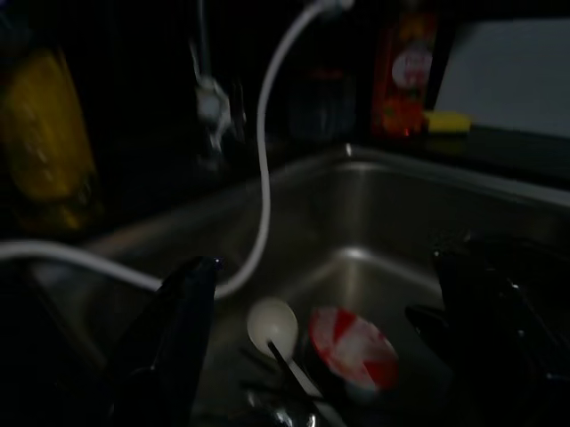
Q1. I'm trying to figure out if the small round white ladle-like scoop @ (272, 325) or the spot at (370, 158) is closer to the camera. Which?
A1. small round white ladle-like scoop @ (272, 325)

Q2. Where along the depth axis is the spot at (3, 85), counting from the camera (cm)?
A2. 32.6

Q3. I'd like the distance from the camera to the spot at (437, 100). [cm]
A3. 79.5

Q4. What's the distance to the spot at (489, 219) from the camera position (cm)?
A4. 55.0

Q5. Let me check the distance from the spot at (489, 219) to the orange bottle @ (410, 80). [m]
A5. 0.277

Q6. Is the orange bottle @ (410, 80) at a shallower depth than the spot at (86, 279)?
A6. Nope

